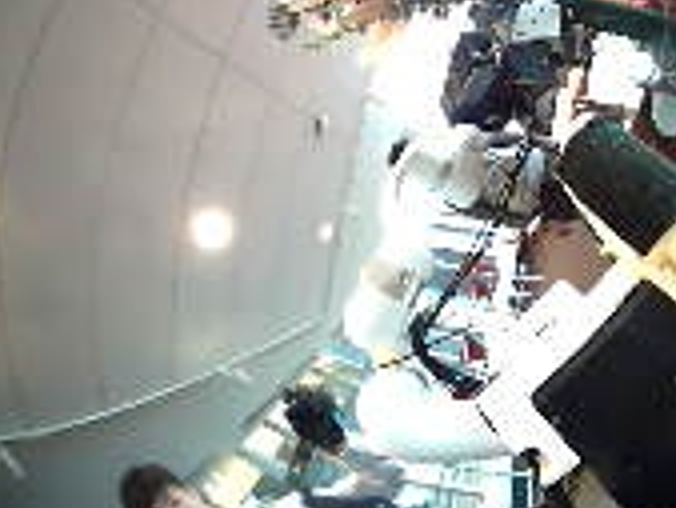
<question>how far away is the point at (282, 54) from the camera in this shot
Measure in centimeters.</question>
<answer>207 centimeters.</answer>
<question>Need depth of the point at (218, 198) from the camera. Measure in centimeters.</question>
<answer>200 centimeters.</answer>
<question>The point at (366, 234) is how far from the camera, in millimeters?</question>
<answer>4088 millimeters.</answer>
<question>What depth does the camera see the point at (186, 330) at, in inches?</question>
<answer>78 inches.</answer>
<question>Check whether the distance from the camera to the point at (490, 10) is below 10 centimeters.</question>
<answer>No.</answer>
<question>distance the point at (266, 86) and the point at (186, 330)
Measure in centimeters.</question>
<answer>178 centimeters.</answer>
